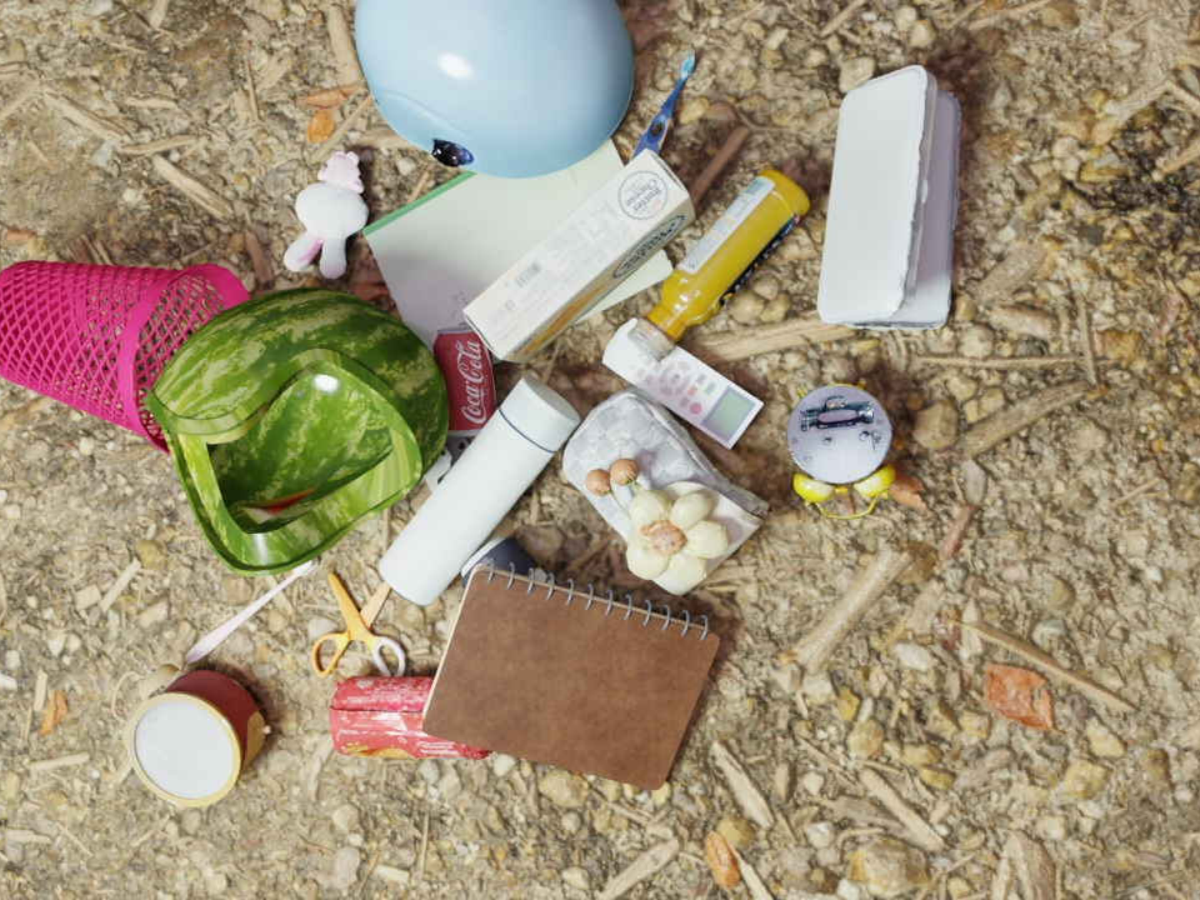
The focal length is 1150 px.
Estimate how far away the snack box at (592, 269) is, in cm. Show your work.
Edge pixels: (487, 345), (678, 178)
Physical span parallel to the image plane ≈ 22.2 cm
Span in pixels = sqrt((678 - 487)^2 + (345 - 178)^2) = 254 px
Distance = focal length * physical span / span in pixels = 1150 * 22.2 / 254 = 100.5 cm
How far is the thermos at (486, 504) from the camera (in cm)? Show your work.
Edge pixels: (556, 393), (397, 594)
Physical span parallel to the image plane ≈ 23.3 cm
Span in pixels = sqrt((556 - 397)^2 + (594 - 393)^2) = 256 px
Distance = focal length * physical span / span in pixels = 1150 * 23.3 / 256 = 104.7 cm
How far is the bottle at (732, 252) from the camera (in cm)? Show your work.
Edge pixels: (792, 180), (643, 347)
Physical span parallel to the image plane ≈ 19.3 cm
Span in pixels = sqrt((792 - 643)^2 + (347 - 180)^2) = 224 px
Distance = focal length * physical span / span in pixels = 1150 * 19.3 / 224 = 99.1 cm
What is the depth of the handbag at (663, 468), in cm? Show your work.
Edge pixels: (586, 415), (732, 553)
Physical span parallel to the image plane ≈ 17.2 cm
Span in pixels = sqrt((732 - 586)^2 + (553 - 415)^2) = 201 px
Distance = focal length * physical span / span in pixels = 1150 * 17.2 / 201 = 98.4 cm
